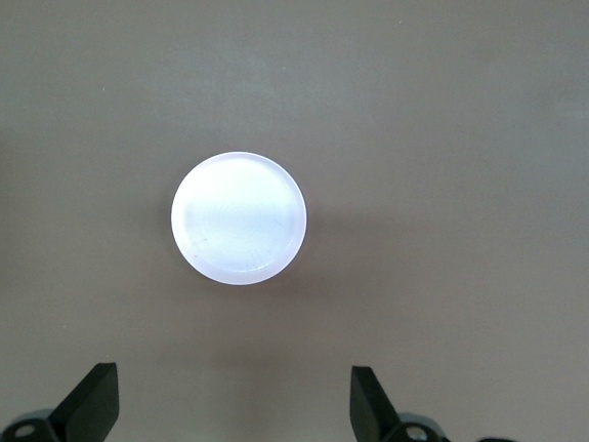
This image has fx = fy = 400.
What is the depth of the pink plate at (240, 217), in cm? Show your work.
True size ≈ 18.6 cm
Edges: (171, 218), (306, 218)
Size in the image = 306 - 171 = 135 px
Depth = focal length × true size / size in the image = 400 × 18.6 / 135 = 55.1 cm
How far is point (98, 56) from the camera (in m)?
0.52
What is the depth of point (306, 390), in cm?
61.9
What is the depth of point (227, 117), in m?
0.53
